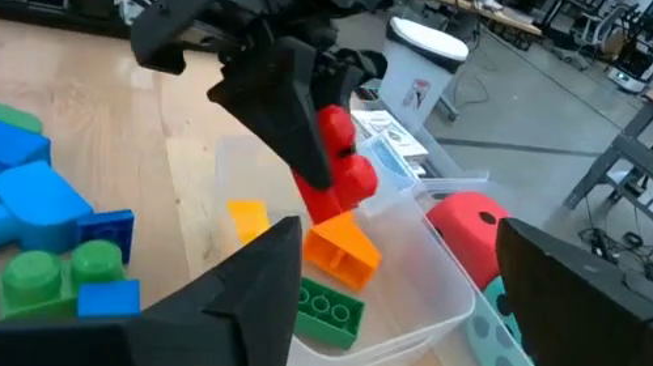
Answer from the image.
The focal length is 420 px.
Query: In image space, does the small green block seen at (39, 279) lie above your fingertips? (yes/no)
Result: No.
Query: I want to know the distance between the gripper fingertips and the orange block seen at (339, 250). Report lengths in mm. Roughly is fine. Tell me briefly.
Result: 245 mm in a straight line.
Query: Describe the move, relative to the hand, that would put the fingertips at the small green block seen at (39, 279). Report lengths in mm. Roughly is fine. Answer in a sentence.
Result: It needs 196 mm to the left, 89 mm down and 103 mm forward.
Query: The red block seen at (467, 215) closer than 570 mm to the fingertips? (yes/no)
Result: yes
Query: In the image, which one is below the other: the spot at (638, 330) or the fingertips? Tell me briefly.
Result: In the image, the spot at (638, 330) is below the fingertips.
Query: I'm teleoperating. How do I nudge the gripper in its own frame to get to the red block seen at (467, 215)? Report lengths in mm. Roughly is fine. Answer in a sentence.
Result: The hand-frame displacement from the fingertips to the red block seen at (467, 215) is 80 mm to the right, 120 mm down and 241 mm forward.
